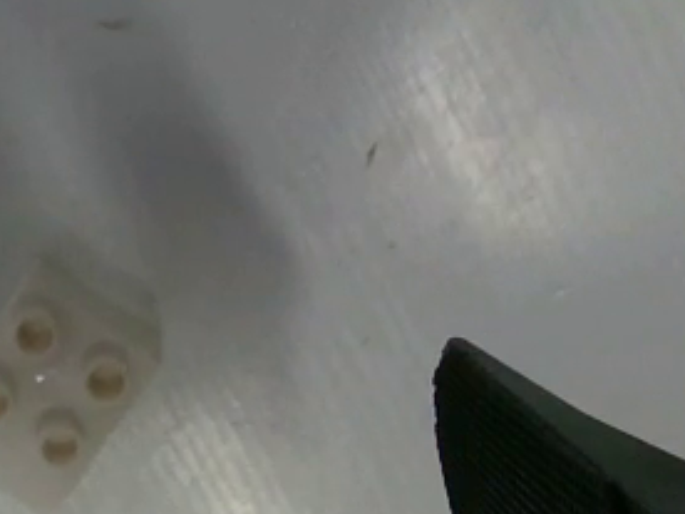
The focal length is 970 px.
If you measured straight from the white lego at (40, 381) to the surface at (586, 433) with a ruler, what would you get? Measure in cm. 11.1 centimetres.
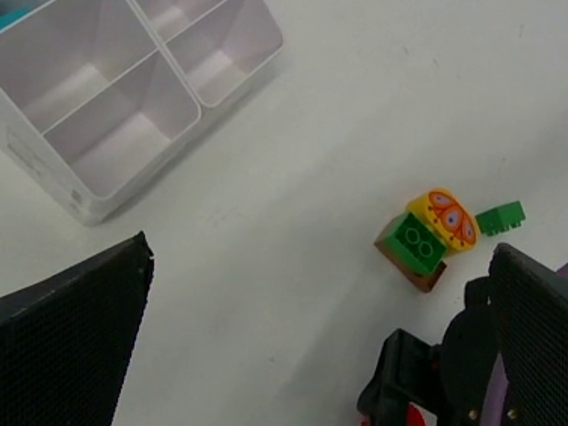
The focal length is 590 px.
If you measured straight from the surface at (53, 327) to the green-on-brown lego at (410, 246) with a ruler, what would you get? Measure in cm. 41.0 centimetres.
